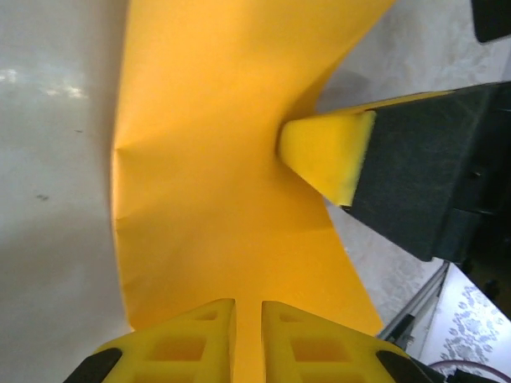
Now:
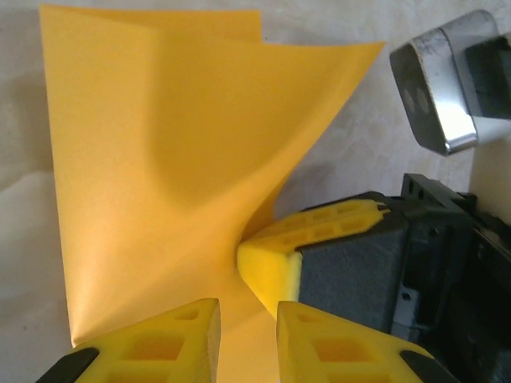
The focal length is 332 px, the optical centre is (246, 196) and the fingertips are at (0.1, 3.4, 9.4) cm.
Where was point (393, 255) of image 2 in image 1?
[478, 119]
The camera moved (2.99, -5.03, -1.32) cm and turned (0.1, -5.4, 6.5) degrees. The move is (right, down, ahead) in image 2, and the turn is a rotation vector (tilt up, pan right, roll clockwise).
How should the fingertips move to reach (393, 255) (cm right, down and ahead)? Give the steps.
Same point in image 1: (478, 119)
Lens distortion: small
Without the rotation = (478, 119) rotated by (-0.1, 5.4, -6.5) degrees = (516, 84)
Shift in y = 84 - 255 = -171 px
Pixels from centre = 84 - 196 = -112 px
Depth = (focal length * move down - pixels from centre * move ahead) / shift = (332 * (-5.03) - (-112) * (-1.32)) / (-171) = (-1669.96 - 147.84) / (-171) = -1817.8 / (-171) = 10.6 cm
Right of the camera = (x - centre x) * depth / focal length = (393 - 246) * 10.6 / 332 = 4.7 cm
Down from the camera = (y - centre y) * depth / focal length = (255 - 196) * 10.6 / 332 = 1.9 cm
Offset = (right, down, depth) - fingertips = (4.7, 1.9, 10.6) - (0.1, 3.4, 9.4) = (4.6, -1.5, 1.2) cm
If I closed now, would that point be between the fingertips? no
